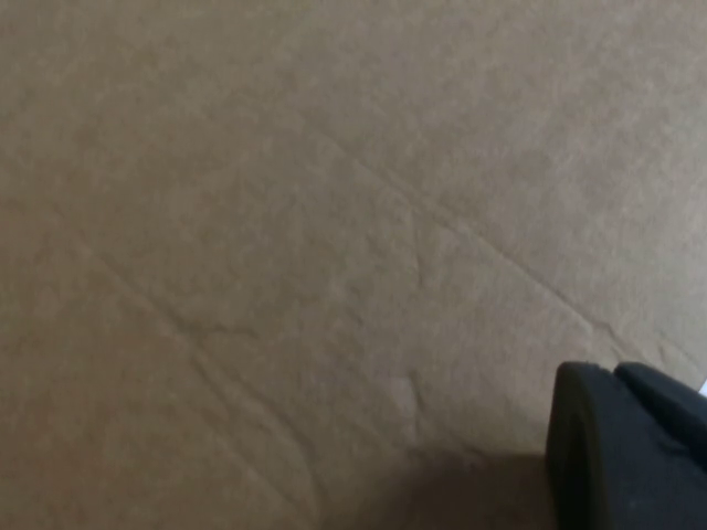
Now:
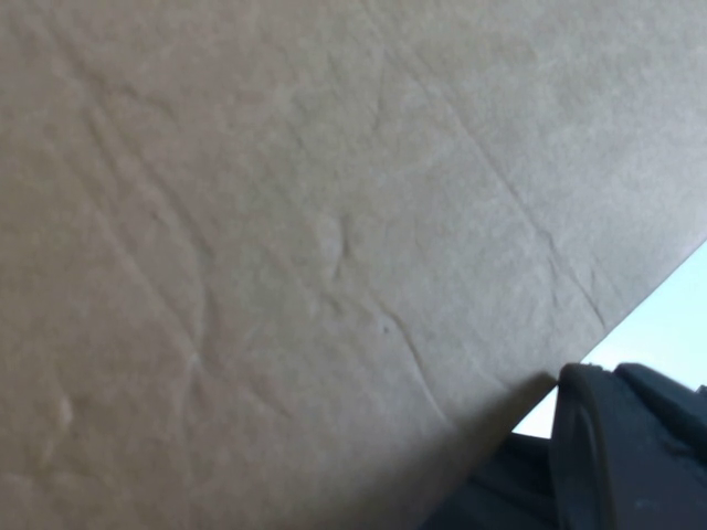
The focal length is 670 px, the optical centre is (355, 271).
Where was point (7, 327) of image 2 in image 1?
out of view
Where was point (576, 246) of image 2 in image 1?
[636, 328]
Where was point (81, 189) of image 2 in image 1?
[202, 423]
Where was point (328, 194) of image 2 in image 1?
[394, 358]
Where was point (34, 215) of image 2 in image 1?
[174, 456]
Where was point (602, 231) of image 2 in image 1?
[660, 304]
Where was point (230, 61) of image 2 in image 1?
[289, 273]
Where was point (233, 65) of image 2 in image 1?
[292, 276]
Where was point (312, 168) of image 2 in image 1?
[374, 340]
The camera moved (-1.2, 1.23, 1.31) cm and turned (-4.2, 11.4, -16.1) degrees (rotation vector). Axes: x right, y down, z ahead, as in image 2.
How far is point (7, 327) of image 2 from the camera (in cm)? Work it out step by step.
In image 1: out of view, so can't triangulate
Depth by eye ≈ 5.7 cm
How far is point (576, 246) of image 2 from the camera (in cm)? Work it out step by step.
In image 1: (636, 328)
Lens distortion: small
Without the rotation = (636, 328) rotated by (4.2, -11.4, 16.1) degrees = (472, 330)
Disparity in x = 472 − 576 = -104 px
Pixels from centre = 472 − 355 = 117 px
Depth = (focal length × move right − pixels from centre × move ahead) / disparity = (670 × (-1.2) − 117 × 1.31) / (-104) = (-804 − 153.27) / (-104) = -957.27 / (-104) = 9.2 cm
